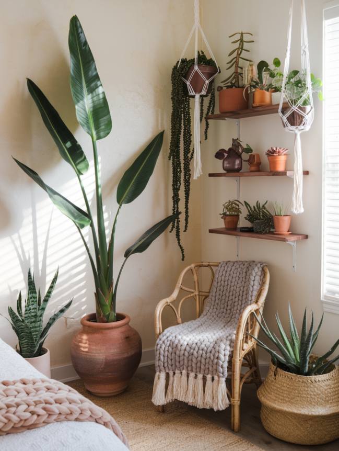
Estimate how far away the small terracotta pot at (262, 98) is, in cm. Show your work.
Edge pixels: (252, 97), (271, 97)
True span ≈ 11.0 cm
Span in pixels = 271 − 252 = 19 px
Focal length ≈ 500 px
Distance = focal length × true span / span in pixels = 500 × 11.0 / 19 = 289.5 cm
